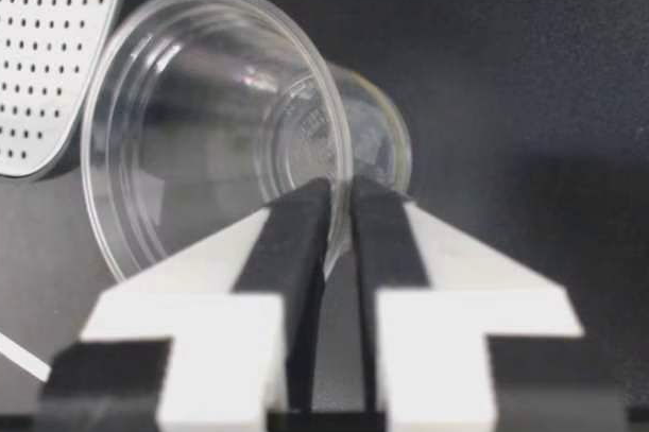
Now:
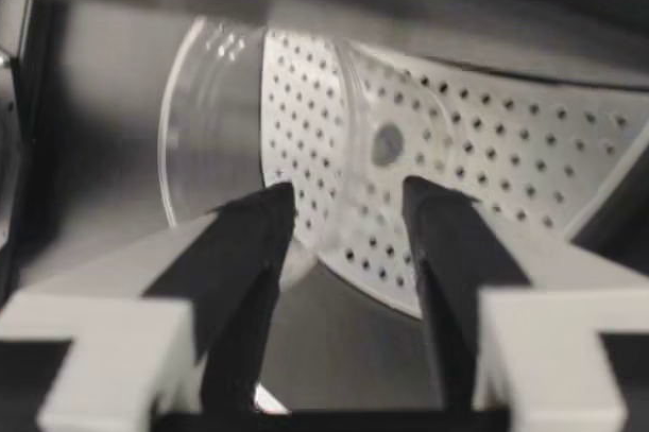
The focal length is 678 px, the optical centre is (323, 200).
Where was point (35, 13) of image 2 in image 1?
out of view
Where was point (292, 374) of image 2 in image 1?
out of view
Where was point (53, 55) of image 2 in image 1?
out of view
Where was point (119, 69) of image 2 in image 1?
out of view
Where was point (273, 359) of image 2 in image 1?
out of view
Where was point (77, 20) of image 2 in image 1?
out of view
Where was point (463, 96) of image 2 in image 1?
out of view
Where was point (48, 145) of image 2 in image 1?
out of view
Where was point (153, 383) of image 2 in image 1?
on the gripper
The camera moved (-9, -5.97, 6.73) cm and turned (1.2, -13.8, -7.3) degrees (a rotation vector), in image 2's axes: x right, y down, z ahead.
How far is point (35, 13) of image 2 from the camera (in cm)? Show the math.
Same point in image 1: out of view, so can't triangulate
Depth: about 56.9 cm
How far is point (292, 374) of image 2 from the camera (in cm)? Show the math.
Same point in image 1: out of view, so can't triangulate
Depth: about 33.4 cm
